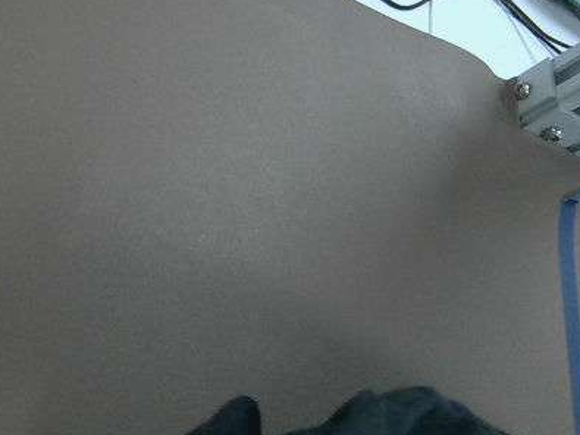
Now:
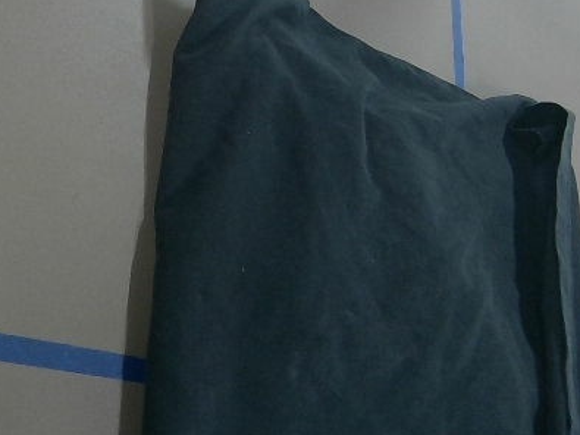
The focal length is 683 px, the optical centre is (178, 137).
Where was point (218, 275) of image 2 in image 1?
out of view
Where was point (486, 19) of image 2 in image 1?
out of view
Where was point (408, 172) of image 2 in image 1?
out of view
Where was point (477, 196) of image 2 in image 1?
out of view
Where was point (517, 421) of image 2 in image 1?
out of view
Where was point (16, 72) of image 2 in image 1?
out of view
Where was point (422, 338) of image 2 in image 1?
out of view
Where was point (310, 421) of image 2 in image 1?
out of view
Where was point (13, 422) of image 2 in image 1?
out of view
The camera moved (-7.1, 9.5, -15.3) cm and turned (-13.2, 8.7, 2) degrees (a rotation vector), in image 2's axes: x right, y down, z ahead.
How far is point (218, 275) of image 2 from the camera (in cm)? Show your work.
In image 1: out of view, so can't triangulate
Estimated depth ≈ 30.8 cm
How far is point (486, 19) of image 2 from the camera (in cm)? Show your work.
In image 1: out of view, so can't triangulate
Estimated depth ≈ 51.5 cm
